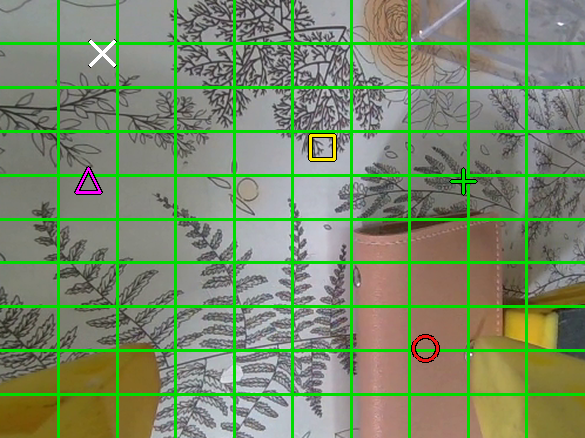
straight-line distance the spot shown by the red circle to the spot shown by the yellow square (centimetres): 8.3
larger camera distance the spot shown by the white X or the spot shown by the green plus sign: spot shown by the green plus sign
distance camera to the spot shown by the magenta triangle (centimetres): 11.9
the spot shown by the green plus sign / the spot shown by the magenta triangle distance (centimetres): 15.0
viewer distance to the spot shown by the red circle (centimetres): 17.0
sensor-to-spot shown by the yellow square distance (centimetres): 15.7
